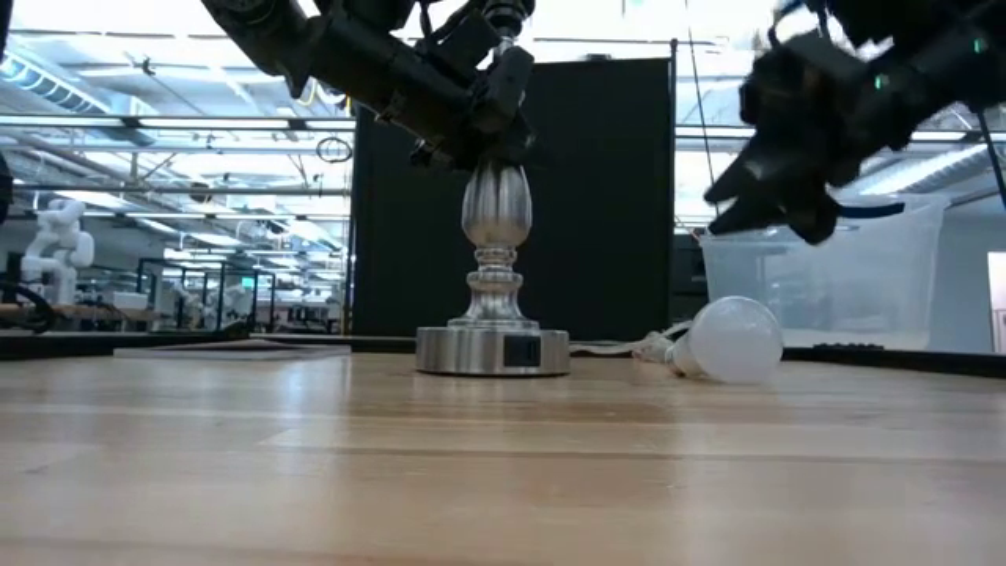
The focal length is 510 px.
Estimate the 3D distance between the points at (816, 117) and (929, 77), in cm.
8.8
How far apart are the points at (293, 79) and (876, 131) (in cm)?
40.1
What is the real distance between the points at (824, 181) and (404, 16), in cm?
34.2
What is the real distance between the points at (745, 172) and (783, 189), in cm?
6.4
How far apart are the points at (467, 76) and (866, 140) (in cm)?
28.5
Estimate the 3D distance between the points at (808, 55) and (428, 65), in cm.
25.4
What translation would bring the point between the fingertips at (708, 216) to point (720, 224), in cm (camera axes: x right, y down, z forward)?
1.5, 0.5, 1.2
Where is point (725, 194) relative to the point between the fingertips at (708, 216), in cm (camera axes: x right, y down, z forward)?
0.2, -1.2, -2.5
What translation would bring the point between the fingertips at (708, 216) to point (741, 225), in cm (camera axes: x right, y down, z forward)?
2.7, 0.6, 0.6
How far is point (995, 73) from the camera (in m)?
0.35
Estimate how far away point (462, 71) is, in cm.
39.7
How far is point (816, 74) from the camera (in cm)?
30.0
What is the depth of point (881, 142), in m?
0.35
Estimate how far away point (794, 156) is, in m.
0.34
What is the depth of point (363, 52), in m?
0.36
